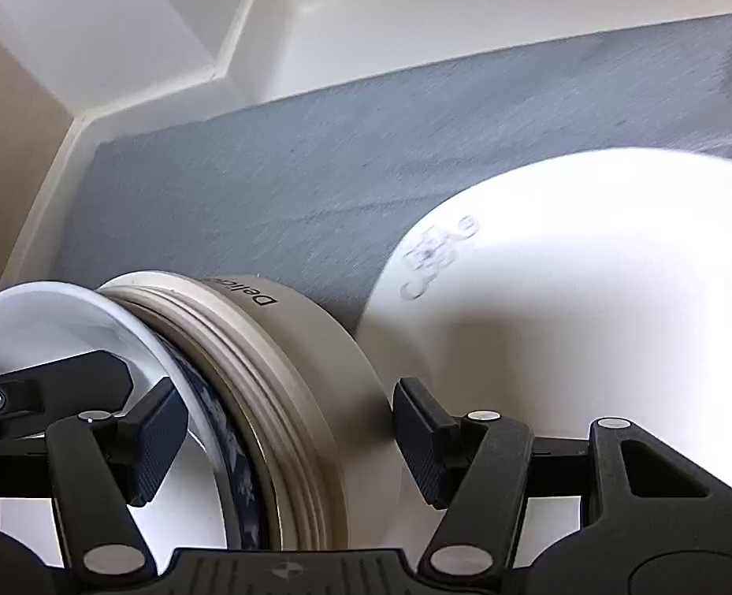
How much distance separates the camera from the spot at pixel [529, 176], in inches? 10.7 inches
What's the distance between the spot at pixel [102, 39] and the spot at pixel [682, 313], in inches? 15.8 inches
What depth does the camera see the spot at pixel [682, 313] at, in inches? 8.6 inches
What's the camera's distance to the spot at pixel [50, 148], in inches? 16.4 inches
